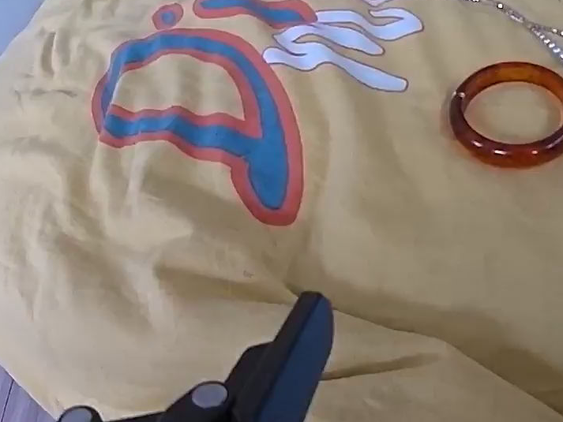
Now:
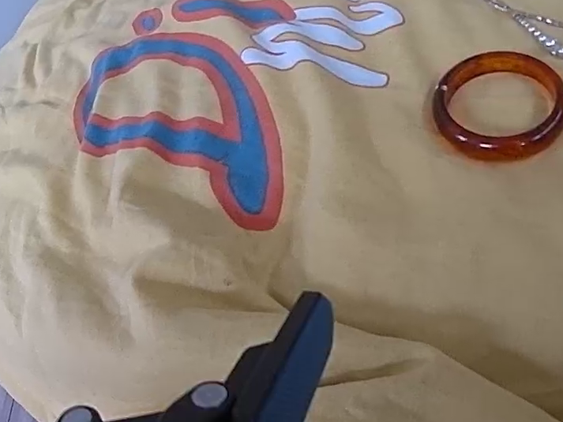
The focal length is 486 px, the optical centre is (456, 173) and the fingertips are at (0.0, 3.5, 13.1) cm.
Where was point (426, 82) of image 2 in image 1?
[444, 89]
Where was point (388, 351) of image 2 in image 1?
[405, 345]
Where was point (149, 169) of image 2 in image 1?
[169, 162]
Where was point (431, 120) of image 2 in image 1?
[448, 126]
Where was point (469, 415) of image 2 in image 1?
[480, 409]
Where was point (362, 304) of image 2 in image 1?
[378, 301]
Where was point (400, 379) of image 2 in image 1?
[415, 372]
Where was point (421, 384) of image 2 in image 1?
[435, 378]
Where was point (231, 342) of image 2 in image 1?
[247, 335]
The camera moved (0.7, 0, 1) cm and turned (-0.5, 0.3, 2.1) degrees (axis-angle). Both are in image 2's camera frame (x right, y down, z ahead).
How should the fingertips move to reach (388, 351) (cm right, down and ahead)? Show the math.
Match in image 1: (405, 345)
Lens distortion: small
Corrected for the turn = (405, 345) rotated by (0.5, -0.3, -2.1) degrees = (409, 342)
Shift in x = 409 − 388 = 21 px
Pixels from centre = 409 − 456 = -47 px
Depth = (focal length × move right − pixels from centre × move ahead) ÷ shift = (486 × 0.7 − (-47) × 1) ÷ 21 = (340.2 − (-47)) ÷ 21 = 387.2 ÷ 21 = 18.4 cm
Right of the camera ≈ -2.7 cm
Down from the camera ≈ 7.1 cm
From the fingertips = (right, down, depth) − fingertips = (-2.7, 7.1, 18.4) − (0.0, 3.5, 13.1) = (-2.7, 3.6, 5.3) cm
Would the fingertips close on that exact spot? no
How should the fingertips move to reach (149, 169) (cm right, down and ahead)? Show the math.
Match in image 1: (169, 162)
Lens distortion: too large to triangulate
Estimated depth ≈ 24.7 cm
Right of the camera ≈ -18.3 cm
Down from the camera ≈ -0.2 cm
From the fingertips = (right, down, depth) − fingertips = (-18.3, -0.2, 24.7) − (0.0, 3.5, 13.1) = (-18.3, -3.7, 11.6) cm
Would the fingertips close on that exact spot? no
